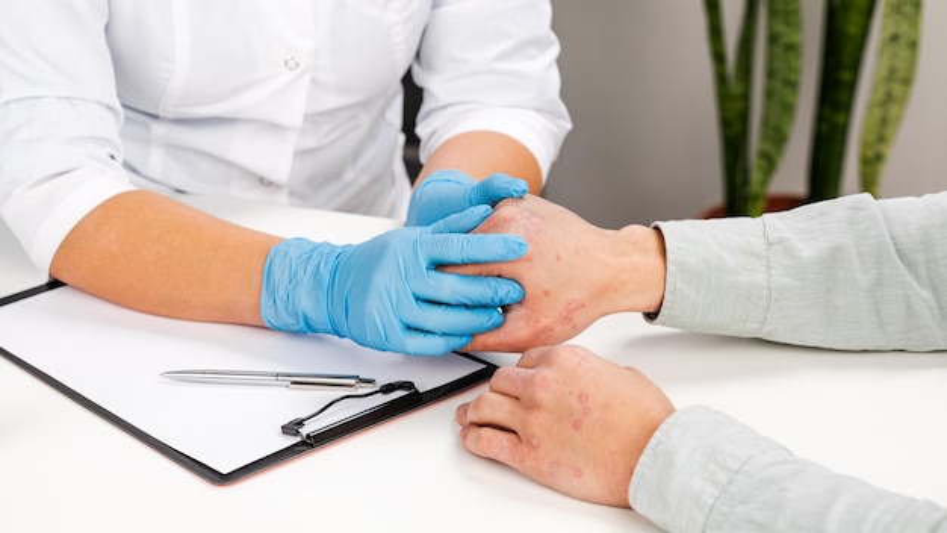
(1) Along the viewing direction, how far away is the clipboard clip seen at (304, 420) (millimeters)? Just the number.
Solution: 1044
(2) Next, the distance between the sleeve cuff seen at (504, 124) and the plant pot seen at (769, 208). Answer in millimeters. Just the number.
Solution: 814
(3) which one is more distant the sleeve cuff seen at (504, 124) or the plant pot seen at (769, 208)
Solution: plant pot
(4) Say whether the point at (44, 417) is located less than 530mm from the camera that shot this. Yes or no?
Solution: no
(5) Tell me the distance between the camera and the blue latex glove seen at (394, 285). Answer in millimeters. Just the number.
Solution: 1111
